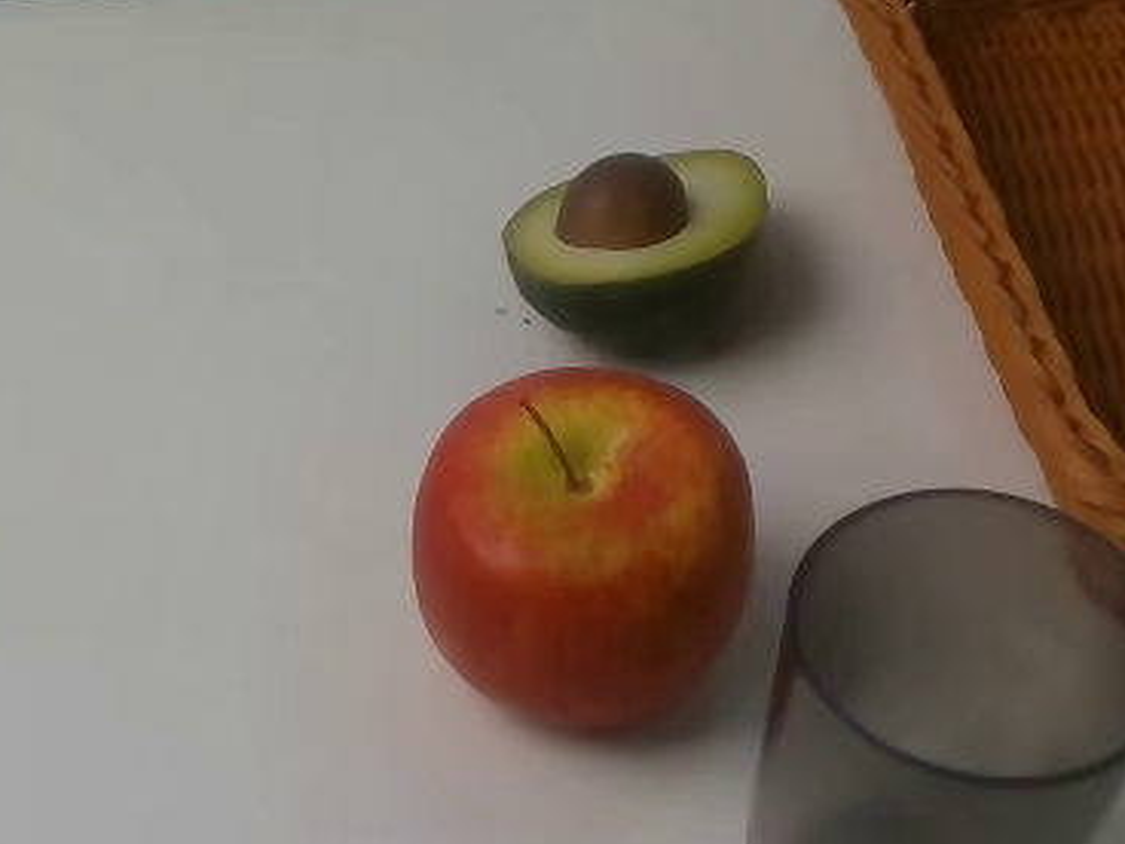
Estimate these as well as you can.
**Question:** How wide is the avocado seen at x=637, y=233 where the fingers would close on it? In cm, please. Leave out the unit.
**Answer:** 6.6

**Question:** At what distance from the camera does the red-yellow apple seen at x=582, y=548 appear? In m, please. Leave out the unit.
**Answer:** 0.399

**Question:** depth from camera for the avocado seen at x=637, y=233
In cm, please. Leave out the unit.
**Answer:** 49.7

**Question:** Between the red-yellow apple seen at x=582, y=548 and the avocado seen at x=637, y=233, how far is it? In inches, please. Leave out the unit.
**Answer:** 5.3

